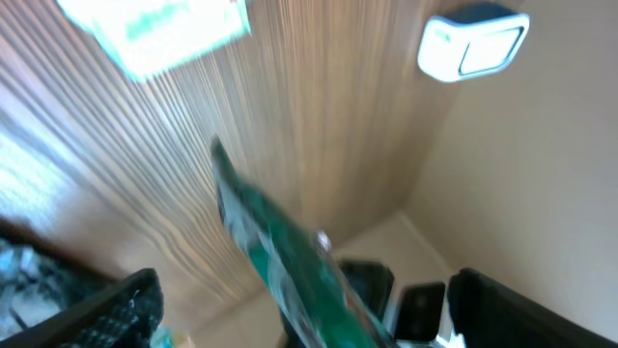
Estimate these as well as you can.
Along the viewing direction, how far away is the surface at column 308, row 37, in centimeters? roughly 36.3 centimeters
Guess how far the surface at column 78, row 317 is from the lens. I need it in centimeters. roughly 6.4 centimeters
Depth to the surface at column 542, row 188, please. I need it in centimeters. roughly 58.5 centimeters
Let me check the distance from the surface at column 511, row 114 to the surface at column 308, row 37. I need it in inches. roughly 17.0 inches
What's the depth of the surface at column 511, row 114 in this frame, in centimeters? roughly 57.4 centimeters
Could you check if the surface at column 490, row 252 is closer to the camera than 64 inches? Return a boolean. true
